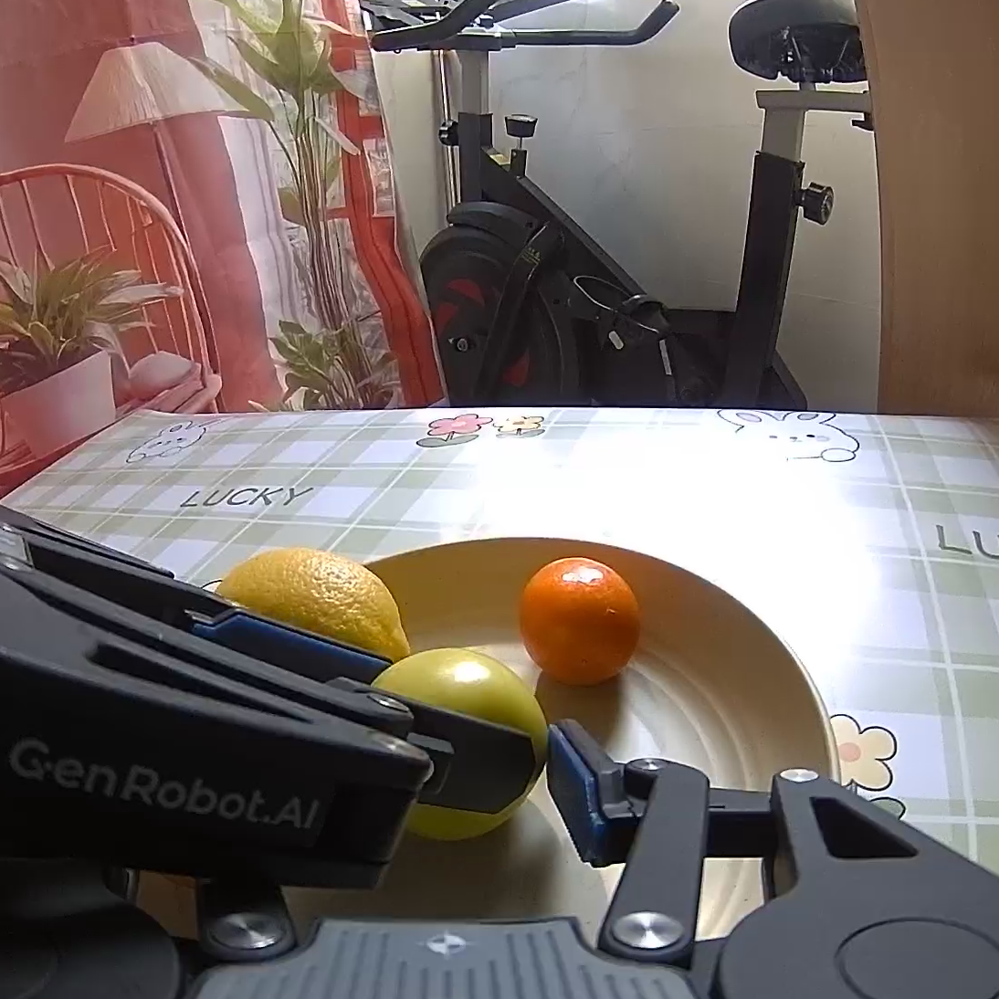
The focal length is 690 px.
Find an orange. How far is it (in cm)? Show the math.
Location: (580, 609)
Edges: (534, 575), (624, 665)
Size in the image = √((624 − 534)² + (665 − 575)²) = 127 px
True size ≈ 3.7 cm
Distance from the camera = focal length × true size ÷ size in the image = 690 × 3.7 ÷ 127 = 20.1 cm
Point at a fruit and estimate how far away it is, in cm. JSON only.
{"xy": [321, 593], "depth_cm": 18.5}
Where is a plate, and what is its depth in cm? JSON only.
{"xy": [712, 691], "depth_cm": 17.6}
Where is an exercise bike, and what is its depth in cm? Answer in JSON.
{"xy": [540, 316], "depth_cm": 108.5}
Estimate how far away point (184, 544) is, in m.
0.350
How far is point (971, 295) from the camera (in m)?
0.334
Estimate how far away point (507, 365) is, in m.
1.207
